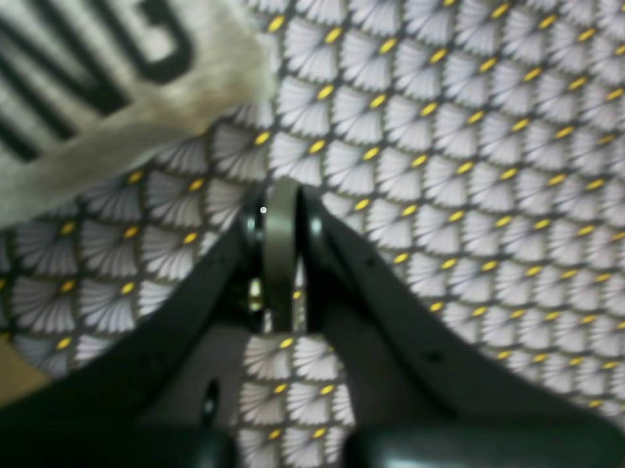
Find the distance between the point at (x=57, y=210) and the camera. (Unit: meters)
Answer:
roughly 0.156 m
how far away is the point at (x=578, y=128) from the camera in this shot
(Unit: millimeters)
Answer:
roughly 205 mm
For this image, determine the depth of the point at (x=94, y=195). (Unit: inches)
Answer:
roughly 6.2 in
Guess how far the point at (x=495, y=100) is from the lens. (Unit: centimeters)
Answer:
roughly 19.2 cm
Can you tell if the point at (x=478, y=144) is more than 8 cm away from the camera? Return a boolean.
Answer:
true
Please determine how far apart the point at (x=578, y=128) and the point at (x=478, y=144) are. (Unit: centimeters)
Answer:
roughly 6.2 cm
